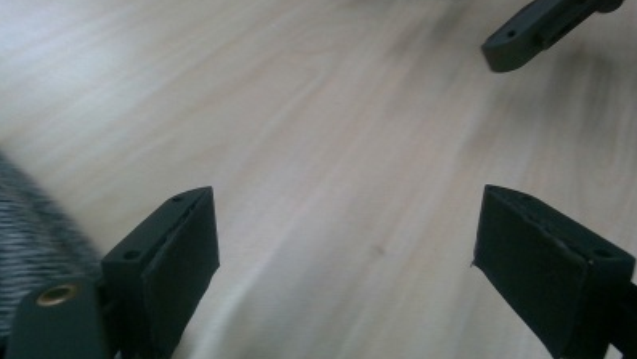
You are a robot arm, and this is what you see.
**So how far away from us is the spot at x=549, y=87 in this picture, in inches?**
It's 8.8 inches away.

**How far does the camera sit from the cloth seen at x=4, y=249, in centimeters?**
10.7 centimeters or so.

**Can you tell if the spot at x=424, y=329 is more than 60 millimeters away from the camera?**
yep

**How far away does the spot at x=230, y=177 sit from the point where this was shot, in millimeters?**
The spot at x=230, y=177 sits about 163 millimeters away.

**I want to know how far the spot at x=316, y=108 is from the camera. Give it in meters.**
Its depth is about 0.192 meters.

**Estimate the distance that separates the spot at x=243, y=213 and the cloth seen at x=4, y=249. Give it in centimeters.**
About 8.1 centimeters, straight-line.

